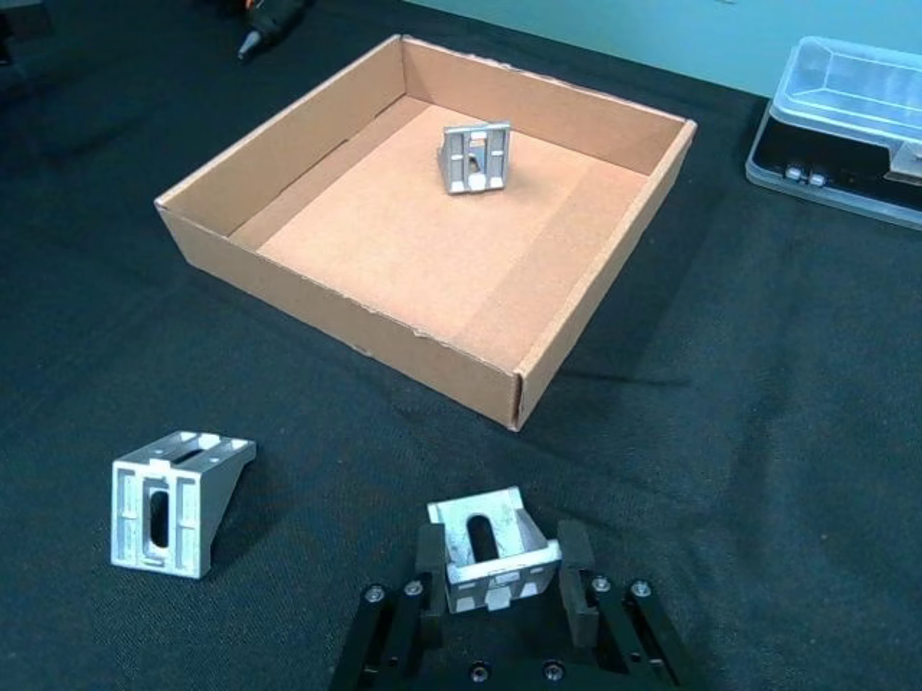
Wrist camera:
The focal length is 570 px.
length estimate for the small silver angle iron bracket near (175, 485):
2.2 in
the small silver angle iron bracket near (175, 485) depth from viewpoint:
7.7 in
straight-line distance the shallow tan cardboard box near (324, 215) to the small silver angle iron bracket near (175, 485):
6.9 in
